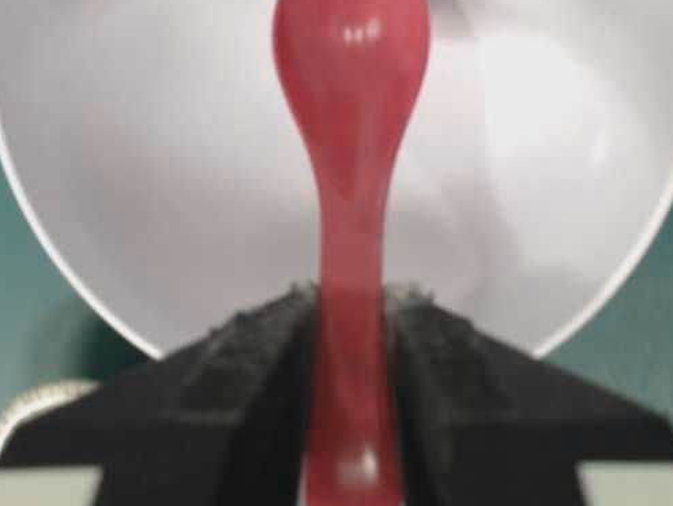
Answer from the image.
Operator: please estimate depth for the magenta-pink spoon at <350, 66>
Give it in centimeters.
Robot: 16.3 centimeters
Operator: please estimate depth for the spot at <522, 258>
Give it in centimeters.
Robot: 21.2 centimeters
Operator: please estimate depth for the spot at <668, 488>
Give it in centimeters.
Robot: 7.4 centimeters
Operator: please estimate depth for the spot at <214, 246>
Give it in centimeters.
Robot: 22.5 centimeters
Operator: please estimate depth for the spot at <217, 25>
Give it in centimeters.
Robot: 23.3 centimeters
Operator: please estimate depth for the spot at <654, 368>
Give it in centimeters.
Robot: 25.7 centimeters
